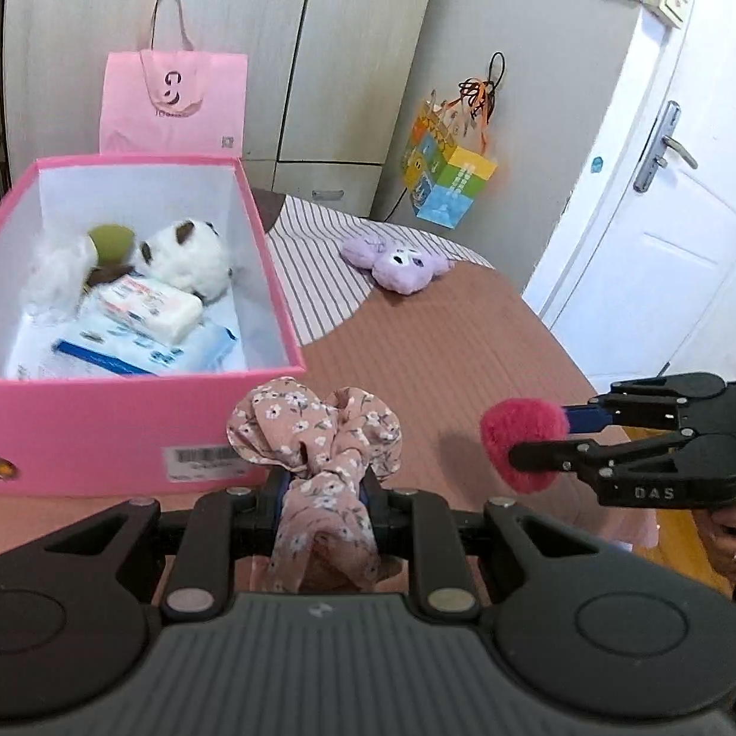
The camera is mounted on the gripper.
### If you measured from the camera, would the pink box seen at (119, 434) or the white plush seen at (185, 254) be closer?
The pink box, I think.

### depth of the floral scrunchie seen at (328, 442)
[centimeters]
I'd estimate 13.8 cm.

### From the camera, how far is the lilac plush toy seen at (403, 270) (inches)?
Its depth is about 17.5 in.

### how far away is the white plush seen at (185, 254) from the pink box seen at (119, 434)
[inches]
The distance is about 7.3 in.

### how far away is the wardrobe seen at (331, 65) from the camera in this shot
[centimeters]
Depth: 95.6 cm.

